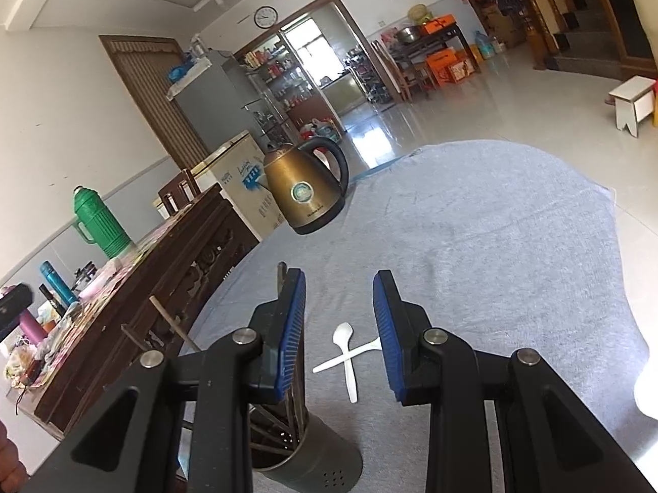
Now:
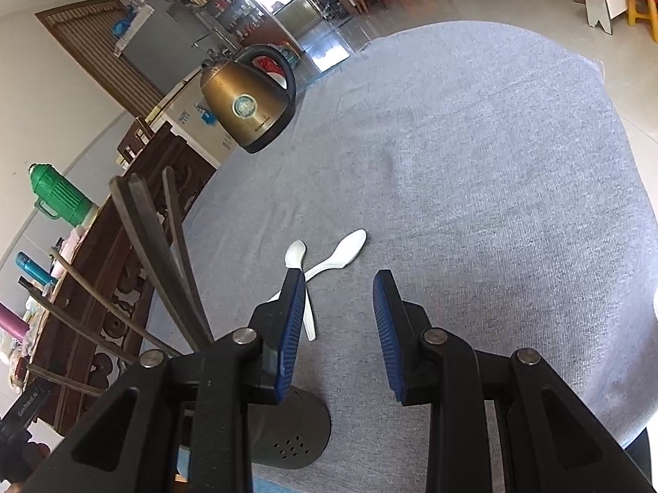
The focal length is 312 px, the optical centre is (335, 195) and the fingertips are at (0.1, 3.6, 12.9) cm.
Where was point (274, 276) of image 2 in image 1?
[320, 349]
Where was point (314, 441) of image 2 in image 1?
[349, 477]
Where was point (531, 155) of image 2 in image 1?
[542, 276]
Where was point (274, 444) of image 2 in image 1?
[324, 473]
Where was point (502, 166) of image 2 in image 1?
[519, 282]
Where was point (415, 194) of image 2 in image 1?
[449, 299]
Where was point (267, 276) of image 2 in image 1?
[313, 348]
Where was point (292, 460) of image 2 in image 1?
[331, 489]
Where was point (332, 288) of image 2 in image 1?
[374, 365]
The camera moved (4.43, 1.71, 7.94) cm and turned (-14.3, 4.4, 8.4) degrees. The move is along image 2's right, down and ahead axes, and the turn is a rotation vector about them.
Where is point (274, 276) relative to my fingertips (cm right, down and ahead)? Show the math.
Same point in image 1: (320, 349)
Lens distortion: too large to triangulate
Depth ≈ 35.8 cm
Right of the camera ≈ -7.3 cm
Down from the camera ≈ 9.6 cm
From the fingertips = (right, down, depth) − fingertips = (-7.3, 9.6, 35.8) − (0.1, 3.6, 12.9) = (-7.4, 6.0, 22.9) cm
Between the fingers? no
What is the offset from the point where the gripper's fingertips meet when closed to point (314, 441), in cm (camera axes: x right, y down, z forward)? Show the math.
Same point in image 1: (349, 477)
Lens distortion: too large to triangulate
Depth ≈ 17.3 cm
Right of the camera ≈ -1.5 cm
Down from the camera ≈ 17.8 cm
From the fingertips = (right, down, depth) − fingertips = (-1.5, 17.8, 17.3) − (0.1, 3.6, 12.9) = (-1.6, 14.2, 4.4) cm
Between the fingers? no
